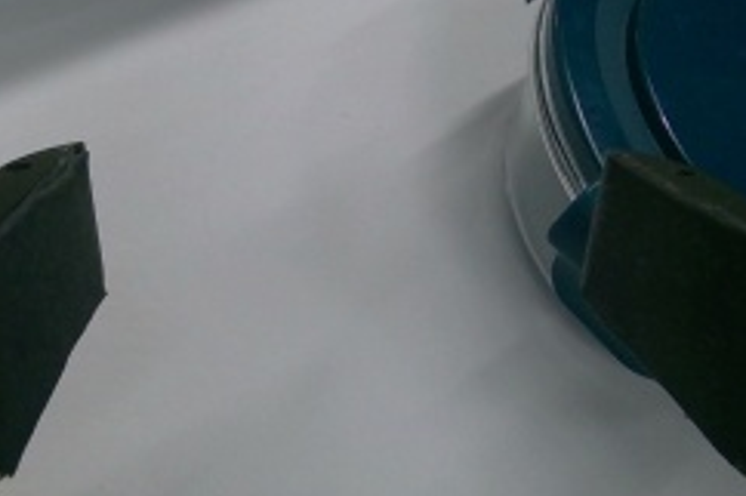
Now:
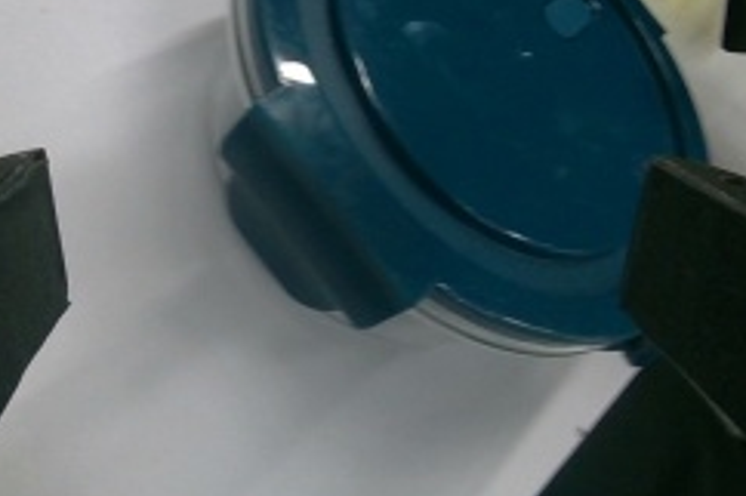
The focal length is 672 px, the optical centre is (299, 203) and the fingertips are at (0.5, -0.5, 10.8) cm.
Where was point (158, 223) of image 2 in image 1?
[470, 297]
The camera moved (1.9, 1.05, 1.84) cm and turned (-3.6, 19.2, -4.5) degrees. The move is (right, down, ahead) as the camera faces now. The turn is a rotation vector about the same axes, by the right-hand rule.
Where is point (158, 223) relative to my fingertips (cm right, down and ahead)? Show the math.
Match in image 1: (470, 297)
Lens distortion: small
Corrected for the turn = (470, 297) rotated by (3.6, -19.2, 4.5) degrees = (235, 256)
Shift in x = 235 − 158 = 77 px
Pixels from centre = 235 − 299 = -64 px
Depth = (focal length × move right − pixels from centre × move ahead) ÷ shift = (672 × 1.9 − (-64) × 1.84) ÷ 77 = (1276.8 − (-117.76)) ÷ 77 = 1394.56 ÷ 77 = 18.1 cm
Right of the camera = (x − centre x) × depth ÷ focal length = (158 − 299) × 18.1 ÷ 672 = -3.8 cm
Down from the camera = (y − centre y) × depth ÷ focal length = (223 − 203) × 18.1 ÷ 672 = 0.5 cm
Offset = (right, down, depth) − fingertips = (-3.8, 0.5, 18.1) − (0.5, -0.5, 10.8) = (-4.3, 1.0, 7.3) cm
Is that point where the fingertips would close? no
